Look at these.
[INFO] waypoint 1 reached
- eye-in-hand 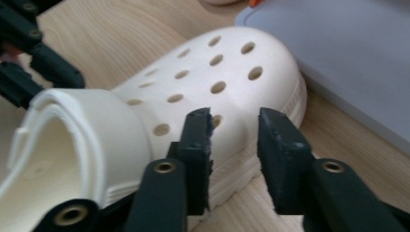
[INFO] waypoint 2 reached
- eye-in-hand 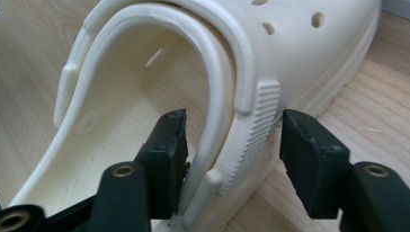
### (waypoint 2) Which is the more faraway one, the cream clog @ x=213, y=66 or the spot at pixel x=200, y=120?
Of the cream clog @ x=213, y=66 and the spot at pixel x=200, y=120, the camera is farther from the spot at pixel x=200, y=120.

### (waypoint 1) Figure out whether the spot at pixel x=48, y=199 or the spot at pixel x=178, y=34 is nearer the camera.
Of the spot at pixel x=178, y=34 and the spot at pixel x=48, y=199, nearest the camera position is the spot at pixel x=48, y=199.

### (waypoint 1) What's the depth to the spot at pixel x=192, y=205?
Seen from the camera, the spot at pixel x=192, y=205 lies at a depth of 0.077 m.

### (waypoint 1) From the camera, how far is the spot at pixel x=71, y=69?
Measured from the camera, the spot at pixel x=71, y=69 is 0.180 m away.

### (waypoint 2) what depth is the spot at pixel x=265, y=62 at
The distance between the lens and the spot at pixel x=265, y=62 is 0.076 m.

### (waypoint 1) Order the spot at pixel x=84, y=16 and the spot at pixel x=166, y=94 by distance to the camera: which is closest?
Measured from the camera, the closer of the spot at pixel x=84, y=16 and the spot at pixel x=166, y=94 is the spot at pixel x=166, y=94.

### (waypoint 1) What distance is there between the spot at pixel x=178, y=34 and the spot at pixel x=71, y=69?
The actual distance between the spot at pixel x=178, y=34 and the spot at pixel x=71, y=69 is close to 0.124 m.

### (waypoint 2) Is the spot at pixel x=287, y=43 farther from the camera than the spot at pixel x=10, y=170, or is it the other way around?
Of the two, the spot at pixel x=287, y=43 and the spot at pixel x=10, y=170, the farther is the spot at pixel x=10, y=170.

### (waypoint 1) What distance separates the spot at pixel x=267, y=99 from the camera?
The spot at pixel x=267, y=99 has a depth from the camera of 0.131 m.

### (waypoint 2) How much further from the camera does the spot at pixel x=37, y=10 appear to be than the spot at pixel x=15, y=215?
The spot at pixel x=37, y=10 is more remote from the camera than the spot at pixel x=15, y=215 by 0.224 m.

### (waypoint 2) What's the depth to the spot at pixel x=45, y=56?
The estimated depth of the spot at pixel x=45, y=56 from the camera is 0.244 m.

